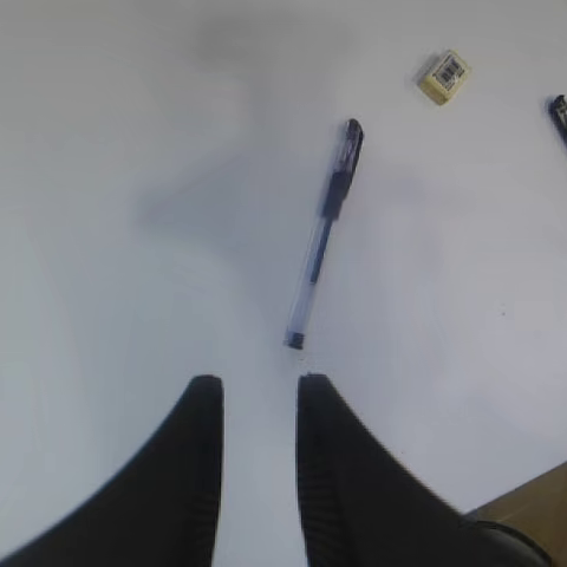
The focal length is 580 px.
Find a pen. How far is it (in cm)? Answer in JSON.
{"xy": [340, 180], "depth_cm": 35.5}
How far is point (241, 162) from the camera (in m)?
0.346
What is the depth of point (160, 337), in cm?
31.5
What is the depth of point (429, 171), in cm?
38.4
